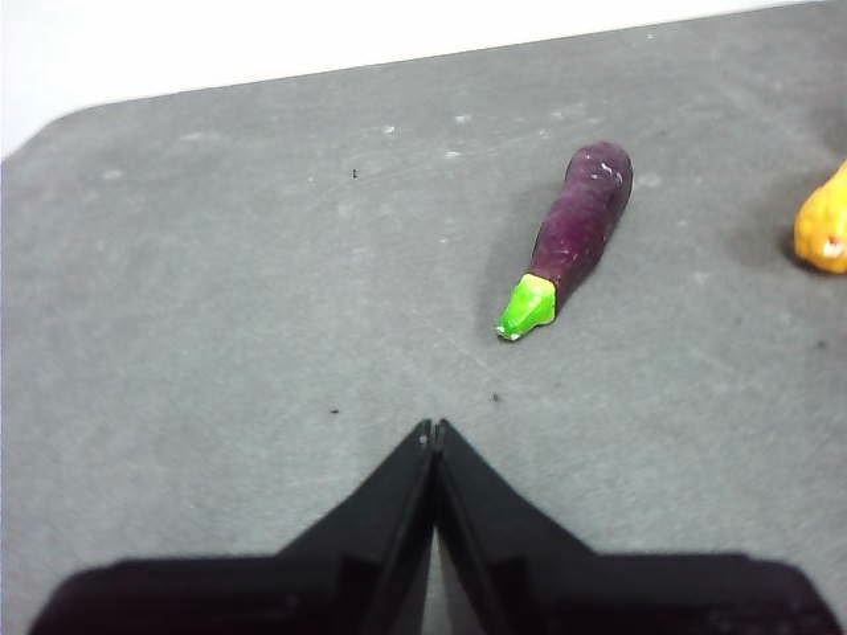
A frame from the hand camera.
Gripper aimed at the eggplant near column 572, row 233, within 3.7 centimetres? No
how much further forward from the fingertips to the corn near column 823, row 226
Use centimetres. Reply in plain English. Looking down the gripper's axis, the fingertips are behind the corn near column 823, row 226 by 17.7 centimetres.
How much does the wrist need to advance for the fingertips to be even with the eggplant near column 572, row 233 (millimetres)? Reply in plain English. Looking down the gripper's axis, the fingertips are behind the eggplant near column 572, row 233 by 194 millimetres.
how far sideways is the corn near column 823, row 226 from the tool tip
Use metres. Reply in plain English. The TCP must translate sideways to align with the corn near column 823, row 226, by 0.190 metres to the right.
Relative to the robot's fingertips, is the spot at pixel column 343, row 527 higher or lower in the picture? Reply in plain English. The spot at pixel column 343, row 527 is lower in the picture.
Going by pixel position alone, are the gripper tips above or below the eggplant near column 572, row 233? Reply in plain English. In the shot, the gripper tips are below the eggplant near column 572, row 233.
